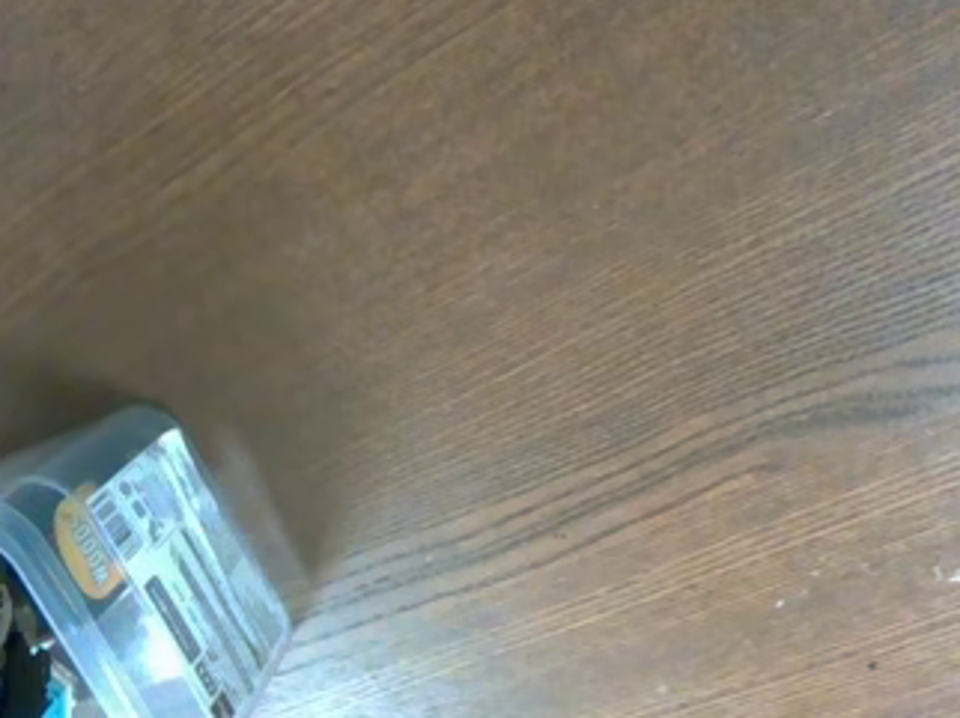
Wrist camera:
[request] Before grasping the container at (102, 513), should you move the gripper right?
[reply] No.
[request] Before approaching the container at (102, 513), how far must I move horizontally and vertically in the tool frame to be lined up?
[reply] 0.114 m to the left; 0.123 m down.
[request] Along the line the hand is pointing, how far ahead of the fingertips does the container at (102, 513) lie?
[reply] 0.162 m.
